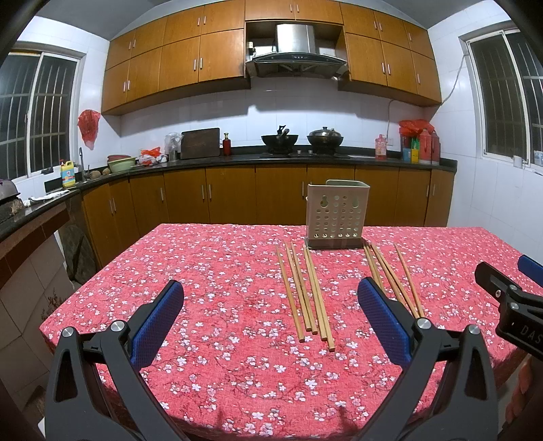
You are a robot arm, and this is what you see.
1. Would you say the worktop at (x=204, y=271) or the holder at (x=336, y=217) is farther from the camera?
holder
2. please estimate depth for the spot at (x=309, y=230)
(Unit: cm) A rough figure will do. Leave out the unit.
45
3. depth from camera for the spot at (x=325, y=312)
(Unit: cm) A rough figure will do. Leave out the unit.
27
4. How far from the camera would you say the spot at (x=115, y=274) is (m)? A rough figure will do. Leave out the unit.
0.34
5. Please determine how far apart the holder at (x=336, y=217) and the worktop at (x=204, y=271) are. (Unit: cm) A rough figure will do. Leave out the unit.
29
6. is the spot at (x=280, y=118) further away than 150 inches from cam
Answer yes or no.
no
